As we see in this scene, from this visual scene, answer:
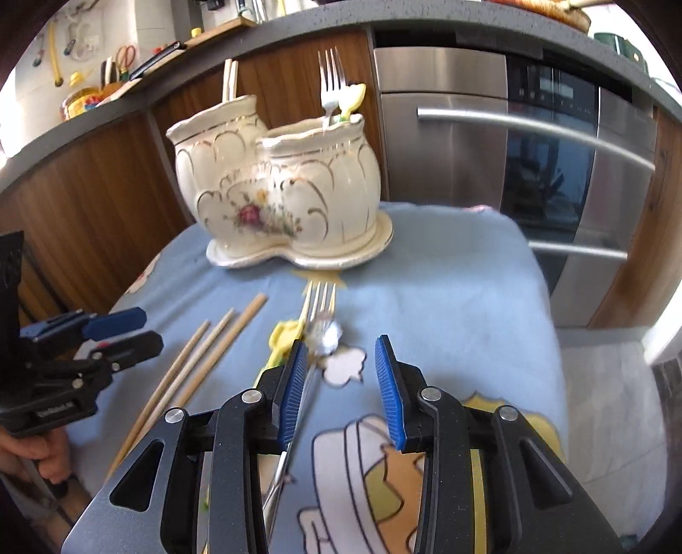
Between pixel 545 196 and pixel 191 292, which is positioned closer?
pixel 191 292

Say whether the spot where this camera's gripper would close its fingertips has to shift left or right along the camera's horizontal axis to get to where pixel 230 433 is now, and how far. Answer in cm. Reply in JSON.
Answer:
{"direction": "left", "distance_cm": 3.2}

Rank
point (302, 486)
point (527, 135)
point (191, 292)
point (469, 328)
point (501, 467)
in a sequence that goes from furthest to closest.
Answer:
point (527, 135), point (191, 292), point (469, 328), point (302, 486), point (501, 467)

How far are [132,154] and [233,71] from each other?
0.378 m

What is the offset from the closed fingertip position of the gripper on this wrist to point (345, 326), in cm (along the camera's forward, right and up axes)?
(4.8, 0.1, 0.6)

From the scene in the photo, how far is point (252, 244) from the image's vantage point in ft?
0.723

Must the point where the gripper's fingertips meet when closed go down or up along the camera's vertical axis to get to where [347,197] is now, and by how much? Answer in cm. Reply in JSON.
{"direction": "up", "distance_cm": 9.2}

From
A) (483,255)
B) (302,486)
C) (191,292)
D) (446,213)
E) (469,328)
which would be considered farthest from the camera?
(446,213)

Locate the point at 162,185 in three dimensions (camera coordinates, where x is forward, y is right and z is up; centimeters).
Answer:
(46.2, -40.4, 21.8)

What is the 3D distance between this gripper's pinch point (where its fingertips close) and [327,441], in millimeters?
48

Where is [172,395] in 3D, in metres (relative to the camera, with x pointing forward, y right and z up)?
(0.145, -0.119, -0.080)

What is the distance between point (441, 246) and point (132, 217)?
55.2 cm

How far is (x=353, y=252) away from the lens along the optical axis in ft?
0.654

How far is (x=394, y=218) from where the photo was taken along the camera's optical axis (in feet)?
0.859

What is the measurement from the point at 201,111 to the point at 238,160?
1.194ft

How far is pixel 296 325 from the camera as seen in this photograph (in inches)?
6.88

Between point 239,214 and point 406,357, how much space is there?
16.0cm

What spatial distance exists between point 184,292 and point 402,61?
1.348 feet

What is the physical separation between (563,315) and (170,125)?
1032 millimetres

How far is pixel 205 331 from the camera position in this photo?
0.623 ft

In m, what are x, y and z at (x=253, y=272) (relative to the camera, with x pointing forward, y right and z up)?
(0.236, -0.082, 0.009)

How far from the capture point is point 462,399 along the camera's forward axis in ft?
0.402

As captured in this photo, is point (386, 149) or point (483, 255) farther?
point (386, 149)

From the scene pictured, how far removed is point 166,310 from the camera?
0.214m

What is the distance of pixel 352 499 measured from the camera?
0.093 meters

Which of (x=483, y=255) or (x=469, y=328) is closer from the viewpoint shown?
(x=469, y=328)

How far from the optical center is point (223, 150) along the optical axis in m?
0.161
